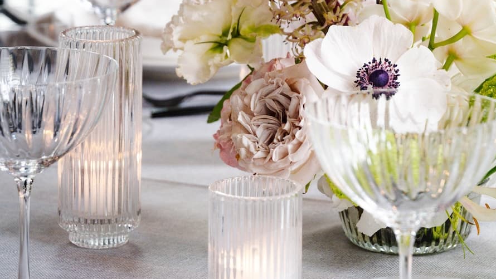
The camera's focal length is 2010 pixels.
Estimate depth: the ribbed glass tumbler at pixel (106,148).
1.41 m
Estimate how far from the lens the spot at (261,161) is.
1.29 m
Depth of the spot at (62,88) from the viewer?
1.28 m
Camera-to-spot at (87,227) range?
1.41 m
